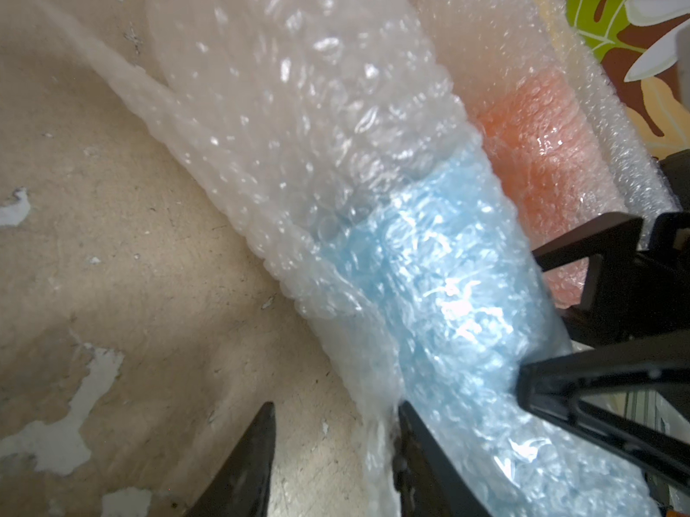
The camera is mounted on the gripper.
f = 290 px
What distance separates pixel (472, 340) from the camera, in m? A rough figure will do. 0.09 metres.
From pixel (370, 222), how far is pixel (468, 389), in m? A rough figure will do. 0.06 metres.
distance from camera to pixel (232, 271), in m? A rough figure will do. 0.13 metres.
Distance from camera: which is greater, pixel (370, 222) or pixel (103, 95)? Pixel (103, 95).
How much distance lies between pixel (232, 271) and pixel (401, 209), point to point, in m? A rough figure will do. 0.08 metres.
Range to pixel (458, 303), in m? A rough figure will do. 0.09 metres.
